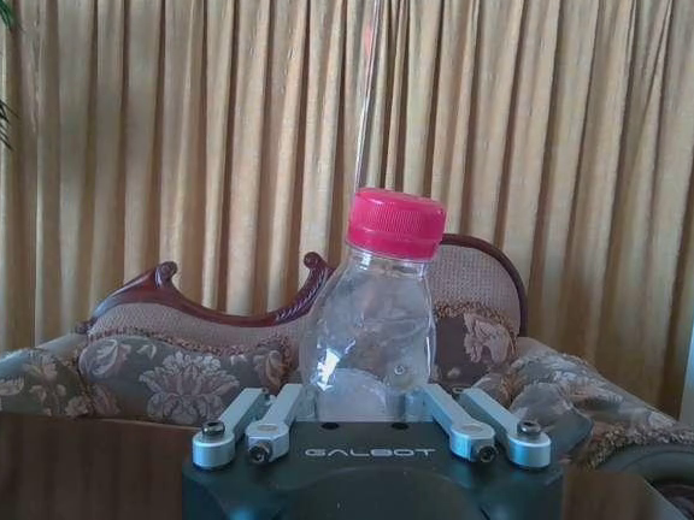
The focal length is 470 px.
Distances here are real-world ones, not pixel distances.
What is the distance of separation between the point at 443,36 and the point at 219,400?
75.41 inches

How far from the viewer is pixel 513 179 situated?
232.0 centimetres

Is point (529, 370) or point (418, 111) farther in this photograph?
point (418, 111)

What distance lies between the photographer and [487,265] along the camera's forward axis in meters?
1.748

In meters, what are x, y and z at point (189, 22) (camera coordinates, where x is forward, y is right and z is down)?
(2.250, -0.752, -1.140)

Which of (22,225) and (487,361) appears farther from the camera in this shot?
(22,225)

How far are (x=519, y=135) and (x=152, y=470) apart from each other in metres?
2.241

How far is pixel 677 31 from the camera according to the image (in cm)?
227.2

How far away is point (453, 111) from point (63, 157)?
1933 millimetres

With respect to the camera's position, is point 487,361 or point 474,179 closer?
point 487,361

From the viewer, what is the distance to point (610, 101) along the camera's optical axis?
228.9cm

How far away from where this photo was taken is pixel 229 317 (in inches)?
71.42

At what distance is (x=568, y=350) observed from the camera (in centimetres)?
233.4

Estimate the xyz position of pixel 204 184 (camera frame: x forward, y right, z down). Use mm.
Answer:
(2309, -702, -370)

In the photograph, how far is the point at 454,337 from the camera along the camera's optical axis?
4.925ft

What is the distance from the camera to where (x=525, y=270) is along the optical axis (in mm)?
2334

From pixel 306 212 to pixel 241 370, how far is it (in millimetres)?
976

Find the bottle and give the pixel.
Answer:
(371, 330)
